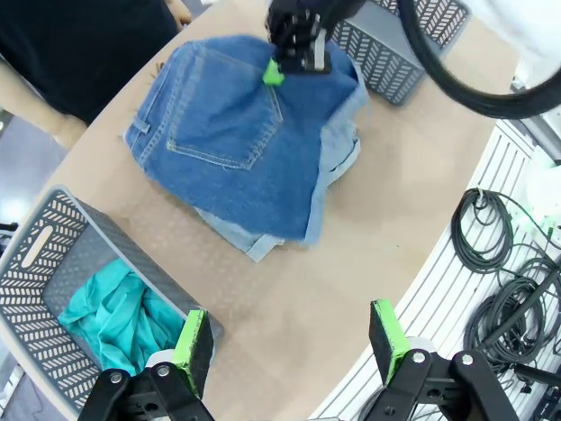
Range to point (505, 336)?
About 0.541 m.
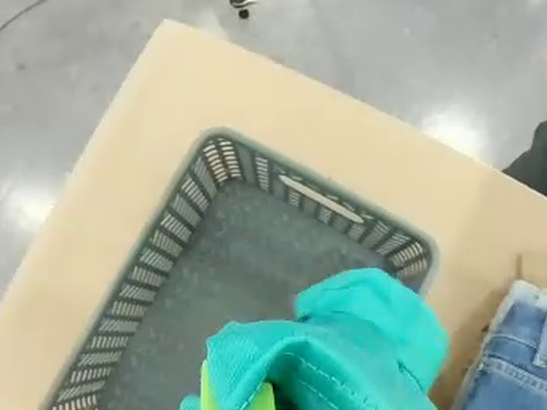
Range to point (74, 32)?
About 1.601 m.
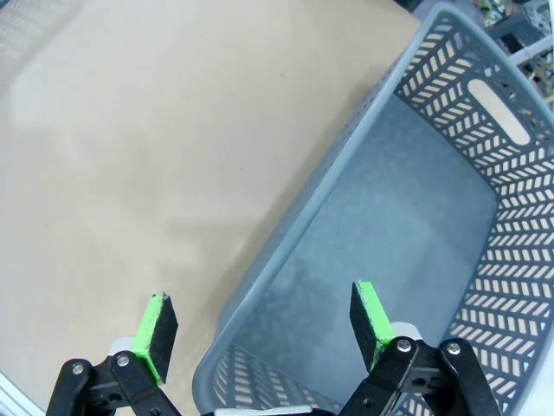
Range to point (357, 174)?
About 0.269 m.
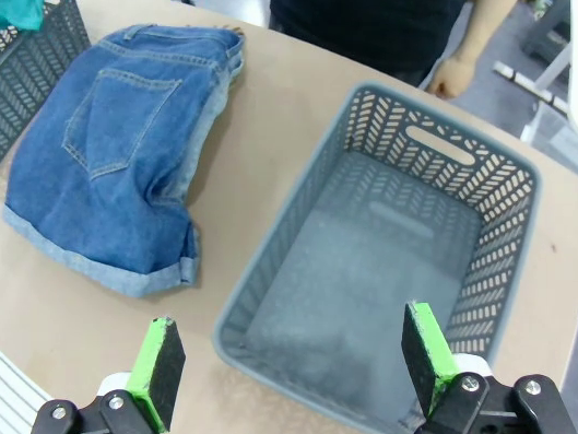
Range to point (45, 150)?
About 0.391 m.
